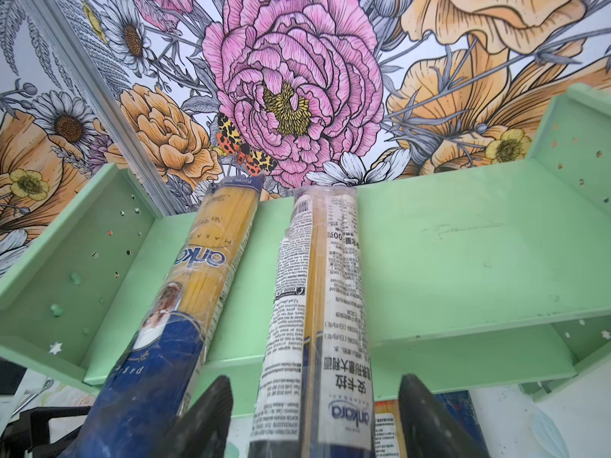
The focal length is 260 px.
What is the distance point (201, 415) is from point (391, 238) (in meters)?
0.229

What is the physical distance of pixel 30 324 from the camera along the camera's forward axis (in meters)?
0.191

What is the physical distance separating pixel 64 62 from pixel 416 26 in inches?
27.91

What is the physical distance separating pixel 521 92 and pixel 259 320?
0.431m

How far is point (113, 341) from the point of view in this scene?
0.768 feet

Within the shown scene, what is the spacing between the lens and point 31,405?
0.485 metres

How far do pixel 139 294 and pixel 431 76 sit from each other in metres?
0.456

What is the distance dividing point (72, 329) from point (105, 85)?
639mm

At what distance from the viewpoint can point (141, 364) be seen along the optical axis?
0.567 ft

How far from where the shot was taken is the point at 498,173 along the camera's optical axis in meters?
0.308

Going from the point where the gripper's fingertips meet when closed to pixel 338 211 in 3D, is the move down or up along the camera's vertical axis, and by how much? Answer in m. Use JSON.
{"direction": "up", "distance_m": 0.071}

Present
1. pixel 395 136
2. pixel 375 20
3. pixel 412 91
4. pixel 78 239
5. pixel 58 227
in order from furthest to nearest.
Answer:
1. pixel 395 136
2. pixel 412 91
3. pixel 375 20
4. pixel 78 239
5. pixel 58 227

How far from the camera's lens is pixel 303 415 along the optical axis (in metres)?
0.140

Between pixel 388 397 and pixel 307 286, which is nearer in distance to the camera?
pixel 307 286

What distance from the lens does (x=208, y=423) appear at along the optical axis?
0.071 metres

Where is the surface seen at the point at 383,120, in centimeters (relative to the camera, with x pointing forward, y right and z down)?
(43.9, 13.3, -17.0)

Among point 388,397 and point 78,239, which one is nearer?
point 78,239

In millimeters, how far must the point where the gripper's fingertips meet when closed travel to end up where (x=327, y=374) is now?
69

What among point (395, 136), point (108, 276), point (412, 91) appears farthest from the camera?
point (395, 136)

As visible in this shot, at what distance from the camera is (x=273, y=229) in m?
0.300

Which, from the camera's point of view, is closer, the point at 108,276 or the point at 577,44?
the point at 108,276

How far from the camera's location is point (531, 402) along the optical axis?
0.363 metres

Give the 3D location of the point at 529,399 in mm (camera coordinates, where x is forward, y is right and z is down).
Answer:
(366, 343, 243)

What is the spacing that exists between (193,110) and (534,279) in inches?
25.46

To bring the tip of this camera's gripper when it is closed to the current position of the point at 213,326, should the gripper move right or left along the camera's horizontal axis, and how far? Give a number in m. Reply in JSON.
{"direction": "left", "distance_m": 0.078}

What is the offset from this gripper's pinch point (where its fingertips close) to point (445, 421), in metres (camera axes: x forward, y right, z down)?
(-0.027, 0.035, -0.007)

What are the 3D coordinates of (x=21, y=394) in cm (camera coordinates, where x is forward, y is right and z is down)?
(50.3, -55.0, 30.1)
